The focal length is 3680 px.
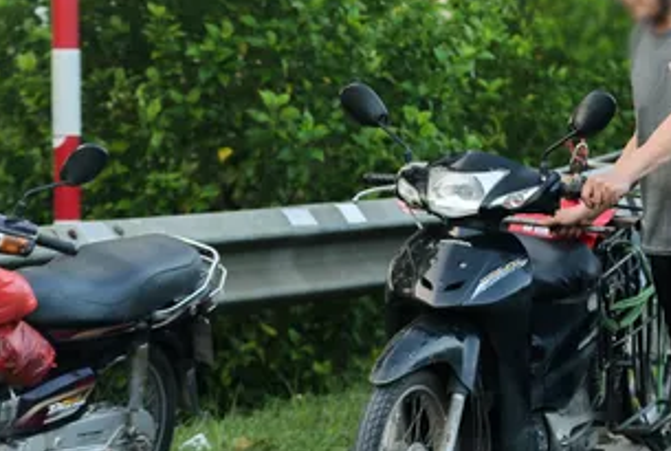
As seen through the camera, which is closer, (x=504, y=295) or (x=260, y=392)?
(x=504, y=295)

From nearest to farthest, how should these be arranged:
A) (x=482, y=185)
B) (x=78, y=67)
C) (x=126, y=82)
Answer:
1. (x=482, y=185)
2. (x=78, y=67)
3. (x=126, y=82)

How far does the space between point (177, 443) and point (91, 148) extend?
120 inches

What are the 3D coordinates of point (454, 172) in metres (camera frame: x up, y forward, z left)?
(0.14, 10.01, -0.32)

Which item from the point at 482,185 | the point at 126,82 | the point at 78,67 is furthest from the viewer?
the point at 126,82

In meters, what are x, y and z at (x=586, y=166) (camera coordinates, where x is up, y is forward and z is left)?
(0.18, 10.96, -0.75)

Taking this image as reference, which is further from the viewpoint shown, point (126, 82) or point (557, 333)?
point (126, 82)

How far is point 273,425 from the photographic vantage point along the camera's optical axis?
1338 centimetres

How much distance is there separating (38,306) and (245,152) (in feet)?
17.8

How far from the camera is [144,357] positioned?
11.1 meters

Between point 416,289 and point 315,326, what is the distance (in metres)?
5.68

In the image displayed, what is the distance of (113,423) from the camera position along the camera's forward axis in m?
10.9

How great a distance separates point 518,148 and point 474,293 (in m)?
8.05

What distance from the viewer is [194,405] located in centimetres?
1137

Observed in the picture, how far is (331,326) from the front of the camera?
15589mm

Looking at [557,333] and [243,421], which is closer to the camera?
[557,333]

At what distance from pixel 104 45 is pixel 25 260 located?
14.3 ft

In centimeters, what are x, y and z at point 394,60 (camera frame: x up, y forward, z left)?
(71, 1591, -26)

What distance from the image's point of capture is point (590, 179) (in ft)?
32.8

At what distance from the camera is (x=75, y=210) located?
13.2 meters

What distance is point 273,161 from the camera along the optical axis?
15299 millimetres

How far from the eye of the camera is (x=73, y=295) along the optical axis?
34.1 feet

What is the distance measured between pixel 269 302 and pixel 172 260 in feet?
6.95
